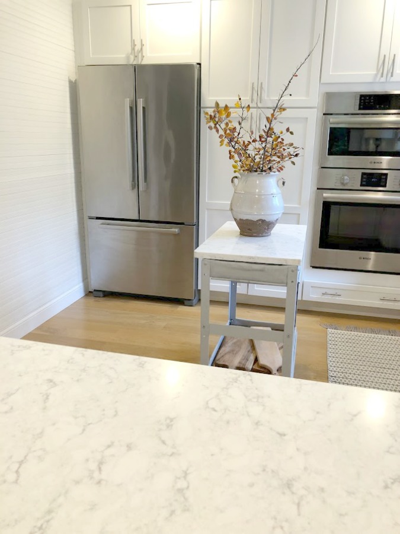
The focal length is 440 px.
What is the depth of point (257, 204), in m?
2.03
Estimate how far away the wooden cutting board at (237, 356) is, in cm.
248.4
